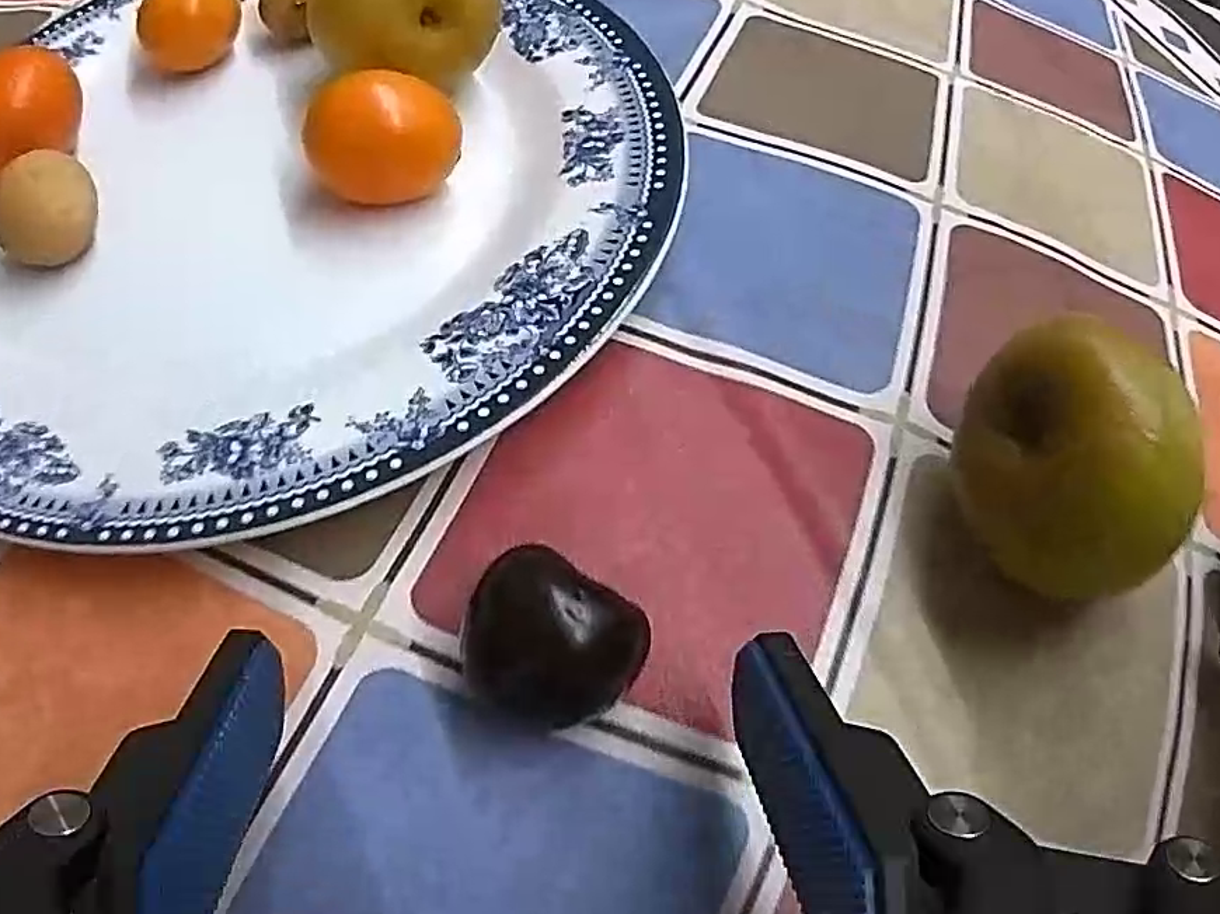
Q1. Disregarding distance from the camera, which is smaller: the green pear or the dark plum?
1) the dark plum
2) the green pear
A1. 1

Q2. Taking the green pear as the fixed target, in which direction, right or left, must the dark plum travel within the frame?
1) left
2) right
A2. 2

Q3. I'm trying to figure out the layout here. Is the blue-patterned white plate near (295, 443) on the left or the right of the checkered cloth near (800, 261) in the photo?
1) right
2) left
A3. 2

